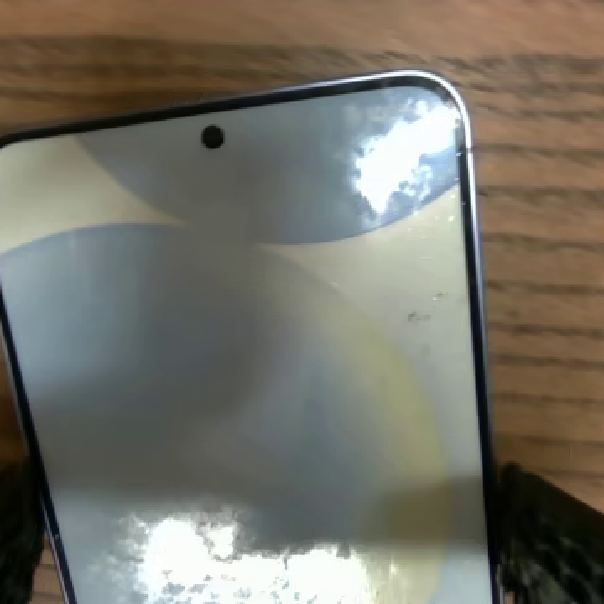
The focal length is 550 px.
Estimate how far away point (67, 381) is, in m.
0.092
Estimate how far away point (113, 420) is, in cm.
9.4
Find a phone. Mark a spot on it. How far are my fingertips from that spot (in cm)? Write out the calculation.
Where the fingertips would meet: at (269, 496), depth ≈ 9.5 cm
Phone: at (230, 240), depth ≈ 8.9 cm
Forward = object depth − fingertip depth = 8.9 − 9.5 = -0.6 cm
Right of the fingertips ≈ -0.6 cm
Down from the fingertips ≈ -4.4 cm
Total distance = √(forward² + right² + down²) = √((-0.6)² + (-0.6)² + (-4.4)²) = 4.5 cm
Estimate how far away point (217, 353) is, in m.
0.092
